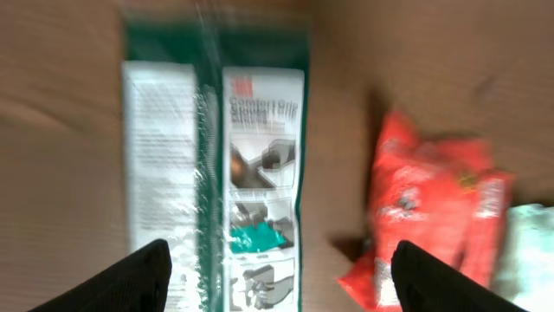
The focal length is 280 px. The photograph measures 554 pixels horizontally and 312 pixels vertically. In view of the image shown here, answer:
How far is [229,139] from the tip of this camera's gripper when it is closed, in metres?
0.123

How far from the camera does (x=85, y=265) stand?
214mm

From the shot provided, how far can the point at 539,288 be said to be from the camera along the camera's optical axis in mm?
237

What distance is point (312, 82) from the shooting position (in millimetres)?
221

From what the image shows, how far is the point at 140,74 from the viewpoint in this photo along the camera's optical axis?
20.0 cm

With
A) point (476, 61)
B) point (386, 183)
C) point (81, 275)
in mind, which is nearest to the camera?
point (386, 183)

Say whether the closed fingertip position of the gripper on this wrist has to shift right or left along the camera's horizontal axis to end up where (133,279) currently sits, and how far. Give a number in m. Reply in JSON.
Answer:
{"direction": "left", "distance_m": 0.038}

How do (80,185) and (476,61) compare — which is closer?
(80,185)

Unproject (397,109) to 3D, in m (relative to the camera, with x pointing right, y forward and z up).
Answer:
(0.098, 0.232, 0.039)

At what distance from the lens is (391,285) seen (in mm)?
192

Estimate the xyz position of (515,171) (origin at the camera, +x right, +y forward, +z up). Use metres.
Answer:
(0.215, 0.253, -0.013)

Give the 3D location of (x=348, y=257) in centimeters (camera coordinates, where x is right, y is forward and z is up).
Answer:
(6.0, 24.1, -8.7)

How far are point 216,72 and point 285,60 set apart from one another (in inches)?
2.04

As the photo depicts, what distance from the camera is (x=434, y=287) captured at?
7.1 cm

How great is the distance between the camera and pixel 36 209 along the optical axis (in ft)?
0.674

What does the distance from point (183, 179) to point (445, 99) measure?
0.732 feet

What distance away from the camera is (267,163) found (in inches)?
8.17

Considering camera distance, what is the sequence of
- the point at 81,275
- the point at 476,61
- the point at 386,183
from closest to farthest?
the point at 386,183 < the point at 81,275 < the point at 476,61

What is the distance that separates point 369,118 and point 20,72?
0.849ft

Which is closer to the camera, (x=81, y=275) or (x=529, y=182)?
(x=81, y=275)

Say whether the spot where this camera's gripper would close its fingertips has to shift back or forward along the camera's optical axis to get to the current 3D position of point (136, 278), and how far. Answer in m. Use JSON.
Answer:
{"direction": "back", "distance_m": 0.019}

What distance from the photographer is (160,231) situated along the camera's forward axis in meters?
0.210

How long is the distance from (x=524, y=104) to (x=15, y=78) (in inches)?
15.98

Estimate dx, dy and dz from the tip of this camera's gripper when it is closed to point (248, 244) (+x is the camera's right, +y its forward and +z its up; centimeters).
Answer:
(-2.2, 11.7, -3.3)

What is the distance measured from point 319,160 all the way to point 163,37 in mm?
149

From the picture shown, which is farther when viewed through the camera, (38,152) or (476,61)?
(476,61)

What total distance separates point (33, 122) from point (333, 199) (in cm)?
23.2
